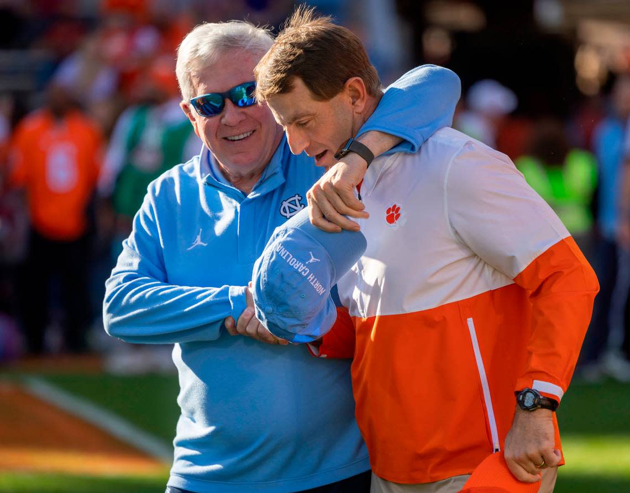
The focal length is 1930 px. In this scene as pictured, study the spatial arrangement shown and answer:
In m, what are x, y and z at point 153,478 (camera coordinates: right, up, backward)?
(-1.03, -1.48, -12.25)

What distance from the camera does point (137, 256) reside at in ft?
20.6

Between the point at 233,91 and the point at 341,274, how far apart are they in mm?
1075

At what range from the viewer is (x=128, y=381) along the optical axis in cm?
1789

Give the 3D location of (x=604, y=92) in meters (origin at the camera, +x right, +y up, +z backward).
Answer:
(4.55, 2.43, -30.31)

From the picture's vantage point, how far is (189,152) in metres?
17.1

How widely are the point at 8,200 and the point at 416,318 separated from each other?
15615mm

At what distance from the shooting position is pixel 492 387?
5246 millimetres

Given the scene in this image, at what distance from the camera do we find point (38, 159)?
66.4ft

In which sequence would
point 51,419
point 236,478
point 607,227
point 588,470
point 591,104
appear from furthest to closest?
1. point 591,104
2. point 607,227
3. point 51,419
4. point 588,470
5. point 236,478

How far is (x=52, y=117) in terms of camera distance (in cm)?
2034

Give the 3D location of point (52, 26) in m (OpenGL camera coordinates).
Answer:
(-4.09, 3.43, -30.02)

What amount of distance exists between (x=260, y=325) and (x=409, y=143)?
73 centimetres

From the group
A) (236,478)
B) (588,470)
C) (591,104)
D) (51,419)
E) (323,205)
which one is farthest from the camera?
(591,104)

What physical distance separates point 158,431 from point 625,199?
215 inches

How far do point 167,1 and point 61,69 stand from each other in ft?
20.0

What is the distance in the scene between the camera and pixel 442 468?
5.23 m

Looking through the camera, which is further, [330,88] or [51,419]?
[51,419]

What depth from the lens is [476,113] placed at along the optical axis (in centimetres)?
2111

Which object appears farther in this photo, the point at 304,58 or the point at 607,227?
the point at 607,227

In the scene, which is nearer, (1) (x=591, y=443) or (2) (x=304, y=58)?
(2) (x=304, y=58)

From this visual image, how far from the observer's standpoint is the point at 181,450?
6258 mm

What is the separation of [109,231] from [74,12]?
1127 cm
